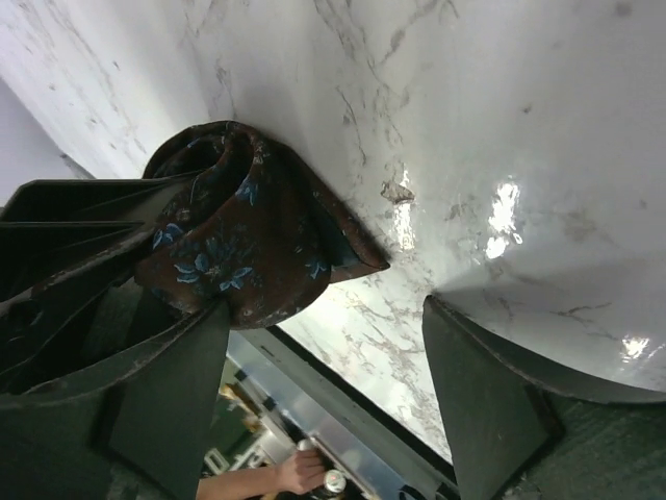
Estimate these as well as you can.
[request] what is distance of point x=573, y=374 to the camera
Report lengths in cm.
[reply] approximately 7.9 cm
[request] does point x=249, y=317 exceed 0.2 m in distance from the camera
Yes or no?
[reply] no
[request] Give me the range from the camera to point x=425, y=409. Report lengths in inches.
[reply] approximately 9.3 in
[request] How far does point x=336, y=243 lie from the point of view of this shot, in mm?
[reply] approximately 155 mm
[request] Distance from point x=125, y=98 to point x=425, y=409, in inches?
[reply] approximately 10.2 in
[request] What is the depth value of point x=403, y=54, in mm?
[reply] approximately 88 mm
